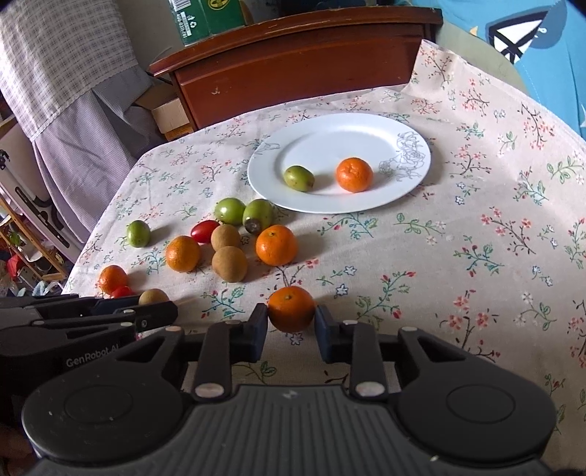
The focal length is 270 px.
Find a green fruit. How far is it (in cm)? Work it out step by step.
Location: (297, 177)
Edge pixels: (293, 189), (304, 168)
Size in the image = √((304 - 293)² + (189 - 168)²) = 24 px
Actual size ≈ 2.3 cm
Depth = focal length × actual size / size in the image = 270 × 2.3 / 24 = 25.9 cm
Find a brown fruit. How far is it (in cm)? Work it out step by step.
Location: (229, 261)
Edge pixels: (211, 264), (247, 264)
Size in the image = 247 - 211 = 36 px
Actual size ≈ 2.9 cm
Depth = focal length × actual size / size in the image = 270 × 2.9 / 36 = 21.8 cm
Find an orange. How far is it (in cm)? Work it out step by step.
Location: (292, 306)
Edge pixels: (288, 287), (295, 332)
Size in the image = √((295 - 288)² + (332 - 287)²) = 46 px
Actual size ≈ 2.4 cm
Depth = focal length × actual size / size in the image = 270 × 2.4 / 46 = 14.1 cm
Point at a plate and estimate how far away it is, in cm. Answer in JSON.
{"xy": [316, 144], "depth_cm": 32.4}
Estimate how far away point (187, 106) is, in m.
0.43
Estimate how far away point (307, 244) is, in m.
0.23
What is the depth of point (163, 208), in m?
0.32
